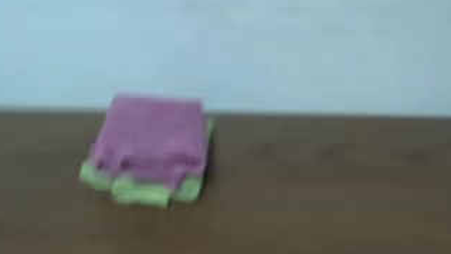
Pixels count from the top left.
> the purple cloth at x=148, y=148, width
11.6 centimeters
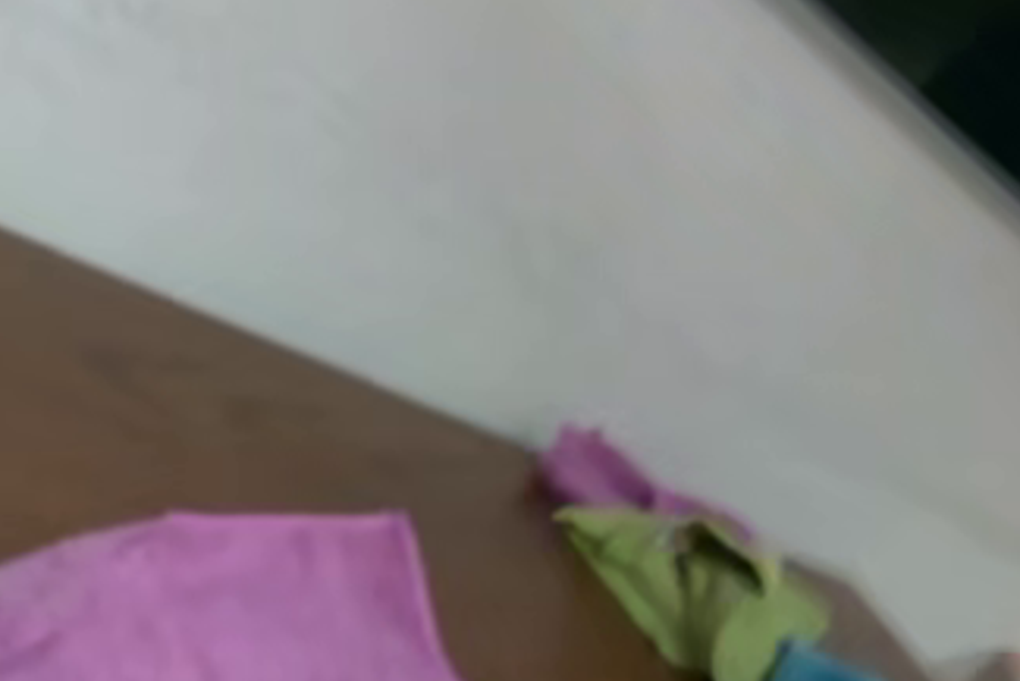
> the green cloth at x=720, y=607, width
8.6 centimeters
